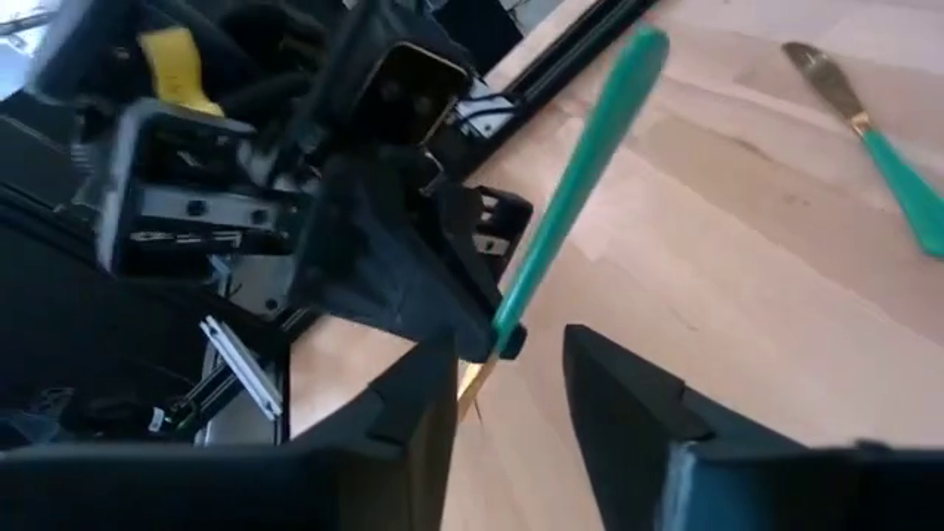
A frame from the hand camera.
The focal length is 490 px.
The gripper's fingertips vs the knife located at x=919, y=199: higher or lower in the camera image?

Lower

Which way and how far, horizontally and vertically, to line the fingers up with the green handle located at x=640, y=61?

Right: 0.031 m and up: 0.061 m

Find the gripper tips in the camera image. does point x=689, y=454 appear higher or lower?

Lower

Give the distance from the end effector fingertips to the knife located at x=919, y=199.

Approx. 0.288 m

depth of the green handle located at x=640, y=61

Approx. 0.118 m

